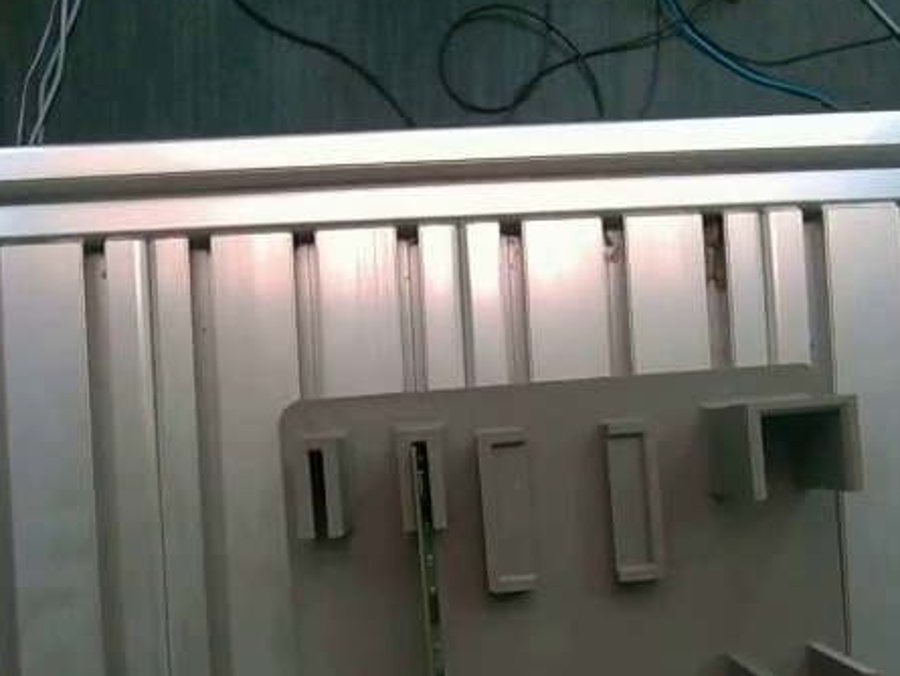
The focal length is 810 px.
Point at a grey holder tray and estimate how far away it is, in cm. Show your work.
Location: (668, 648)
Endpoints: (304, 664), (844, 622)
Apparent span = sqrt((844 - 304)^2 + (664 - 622)^2) = 542 px
Actual span ≈ 20.5 cm
Depth = focal length * actual span / apparent span = 810 * 20.5 / 542 = 30.6 cm
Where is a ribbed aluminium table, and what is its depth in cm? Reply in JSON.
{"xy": [61, 547], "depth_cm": 30.0}
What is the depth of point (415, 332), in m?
0.311
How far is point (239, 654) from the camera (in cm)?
30.2
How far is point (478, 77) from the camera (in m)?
1.159
